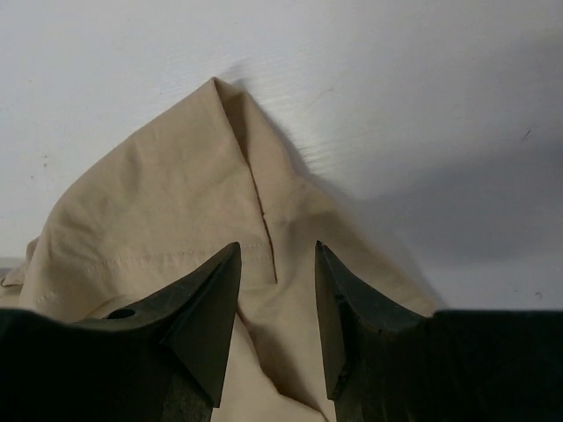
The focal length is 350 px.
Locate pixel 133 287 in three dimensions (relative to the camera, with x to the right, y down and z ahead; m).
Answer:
(-0.093, 0.047, 0.207)

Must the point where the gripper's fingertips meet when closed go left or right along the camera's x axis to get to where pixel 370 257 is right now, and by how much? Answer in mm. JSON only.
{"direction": "right", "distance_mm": 46}

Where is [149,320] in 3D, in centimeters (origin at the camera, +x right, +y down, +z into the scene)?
(-2.8, 2.3, 7.0)

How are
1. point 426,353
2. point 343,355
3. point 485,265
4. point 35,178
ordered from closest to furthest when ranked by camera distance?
point 426,353 → point 343,355 → point 485,265 → point 35,178

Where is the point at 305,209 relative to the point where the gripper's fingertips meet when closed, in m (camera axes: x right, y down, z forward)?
(0.014, -0.018, 0.021)

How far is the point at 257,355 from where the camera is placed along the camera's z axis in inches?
7.30

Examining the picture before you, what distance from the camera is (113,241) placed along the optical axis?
19.7 cm

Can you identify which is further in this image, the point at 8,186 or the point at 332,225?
the point at 8,186

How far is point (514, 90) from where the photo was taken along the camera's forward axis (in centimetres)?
14.4

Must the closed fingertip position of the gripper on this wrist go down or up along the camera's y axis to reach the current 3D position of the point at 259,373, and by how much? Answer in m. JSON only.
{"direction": "down", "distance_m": 0.069}

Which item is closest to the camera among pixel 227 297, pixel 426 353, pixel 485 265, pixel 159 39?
pixel 426 353

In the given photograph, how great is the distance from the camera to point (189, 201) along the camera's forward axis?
187 millimetres

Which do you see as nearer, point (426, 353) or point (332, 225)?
point (426, 353)

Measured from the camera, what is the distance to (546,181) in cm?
14.8

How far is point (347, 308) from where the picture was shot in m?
0.080

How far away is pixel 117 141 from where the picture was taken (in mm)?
199

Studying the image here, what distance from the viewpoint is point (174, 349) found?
0.068 metres

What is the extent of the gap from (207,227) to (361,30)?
0.412ft

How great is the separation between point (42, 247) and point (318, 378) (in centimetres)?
16.5

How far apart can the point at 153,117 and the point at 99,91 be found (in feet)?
0.124

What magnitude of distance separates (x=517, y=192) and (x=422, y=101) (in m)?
0.058

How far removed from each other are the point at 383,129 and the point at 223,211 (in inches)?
3.63

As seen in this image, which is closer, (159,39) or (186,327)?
(186,327)

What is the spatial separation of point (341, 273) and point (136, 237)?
0.137m

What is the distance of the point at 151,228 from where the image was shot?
7.66 inches

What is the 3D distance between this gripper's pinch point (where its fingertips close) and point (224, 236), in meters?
0.051

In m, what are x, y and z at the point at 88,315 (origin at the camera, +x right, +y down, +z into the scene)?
(-0.118, 0.062, 0.202)
